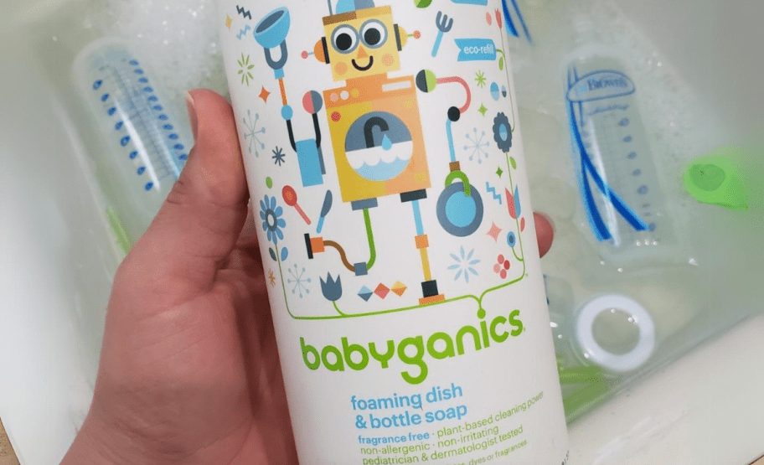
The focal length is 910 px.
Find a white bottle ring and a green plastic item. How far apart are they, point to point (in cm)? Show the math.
White bottle ring: pixel (598, 349), depth: about 49.5 cm
Green plastic item: pixel (717, 178), depth: about 50.9 cm
Gap in the image plane: about 11.7 cm
Depth gap = 50.9 - 49.5 = 1.4 cm
Distance = sqrt(gap in the image plane^2 + depth gap^2) = sqrt(11.7^2 + 1.4^2) = 11.8 cm
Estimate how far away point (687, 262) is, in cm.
50.7
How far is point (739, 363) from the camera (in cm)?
44.0
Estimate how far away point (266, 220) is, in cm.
33.4
